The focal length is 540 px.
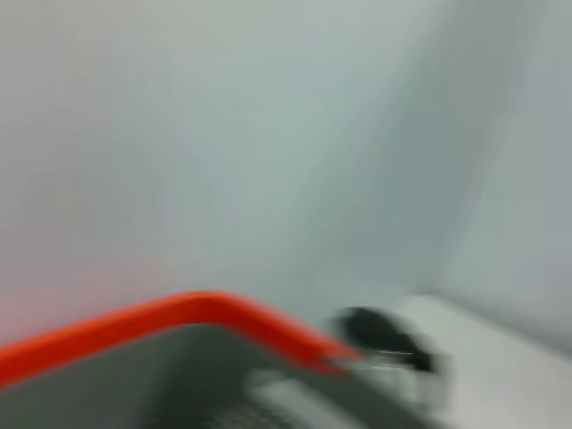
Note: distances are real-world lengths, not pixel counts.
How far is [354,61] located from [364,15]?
0.04 m

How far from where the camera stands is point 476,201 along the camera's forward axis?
2.830ft

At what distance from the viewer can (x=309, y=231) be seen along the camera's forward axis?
0.56 meters

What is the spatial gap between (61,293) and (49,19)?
0.568 ft

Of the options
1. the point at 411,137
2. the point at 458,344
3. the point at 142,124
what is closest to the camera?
the point at 142,124

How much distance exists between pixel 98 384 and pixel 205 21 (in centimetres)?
25.6

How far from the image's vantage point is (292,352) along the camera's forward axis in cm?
39.8

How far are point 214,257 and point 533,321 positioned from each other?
604 mm

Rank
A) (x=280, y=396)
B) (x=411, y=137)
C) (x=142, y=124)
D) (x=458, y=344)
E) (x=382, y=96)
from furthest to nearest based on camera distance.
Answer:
(x=458, y=344) > (x=411, y=137) > (x=382, y=96) > (x=280, y=396) > (x=142, y=124)

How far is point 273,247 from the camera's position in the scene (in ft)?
1.71

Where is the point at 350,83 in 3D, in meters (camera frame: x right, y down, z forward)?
(0.066, -0.126, 0.509)

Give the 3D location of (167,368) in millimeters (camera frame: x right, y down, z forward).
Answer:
(-85, 115, 418)

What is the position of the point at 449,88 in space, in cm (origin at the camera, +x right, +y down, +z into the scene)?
(20.6, -15.9, 66.8)

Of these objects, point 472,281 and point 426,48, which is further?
point 472,281

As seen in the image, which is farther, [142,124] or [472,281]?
[472,281]

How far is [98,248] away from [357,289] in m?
0.41

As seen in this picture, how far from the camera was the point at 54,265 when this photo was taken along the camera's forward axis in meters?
0.35

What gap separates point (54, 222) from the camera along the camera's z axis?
0.34 meters

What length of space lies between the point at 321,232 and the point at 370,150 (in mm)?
104

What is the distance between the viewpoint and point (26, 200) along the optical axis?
31.9 cm

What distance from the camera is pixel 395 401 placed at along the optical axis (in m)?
0.35

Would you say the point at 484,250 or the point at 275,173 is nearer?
the point at 275,173

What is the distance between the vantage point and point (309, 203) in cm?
53.8
